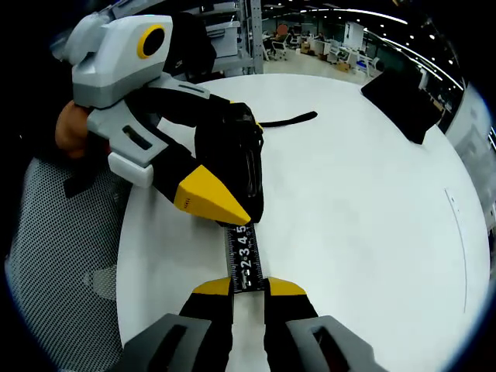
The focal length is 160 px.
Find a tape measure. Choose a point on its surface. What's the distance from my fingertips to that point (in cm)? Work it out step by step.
Where the fingertips would meet: pixel (254, 271), depth ~ 12.5 cm
Tape measure: pixel (243, 259), depth ~ 11.2 cm
Ahead = object depth - fingertip depth = 11.2 - 12.5 = -1.3 cm
Right of the fingertips ~ -0.8 cm
Down from the fingertips ~ -1.7 cm
Total distance = sqrt(ahead**2 + right**2 + down**2) = sqrt((-1.3)**2 + (-0.8)**2 + (-1.7)**2) = 2.3 cm
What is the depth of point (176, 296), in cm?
12.1
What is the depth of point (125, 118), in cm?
8.3
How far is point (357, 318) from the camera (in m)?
0.096
